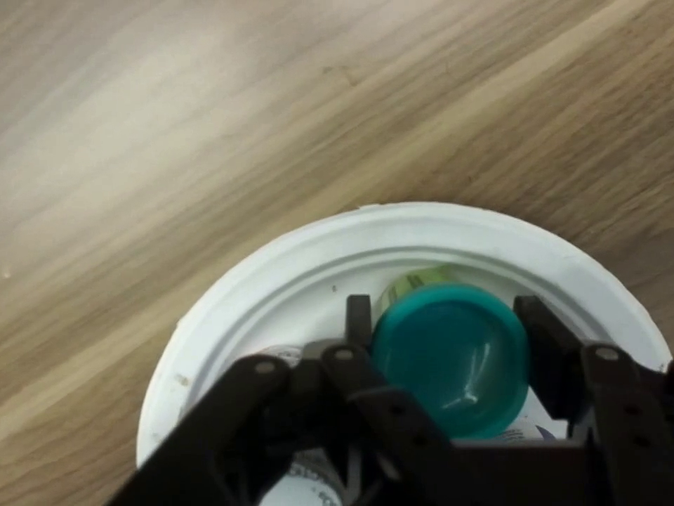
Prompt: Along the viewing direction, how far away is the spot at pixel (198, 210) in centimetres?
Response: 20.0 centimeters

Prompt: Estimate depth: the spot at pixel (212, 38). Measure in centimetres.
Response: 18.7 centimeters

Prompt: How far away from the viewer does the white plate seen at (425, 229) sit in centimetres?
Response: 18.1 centimeters

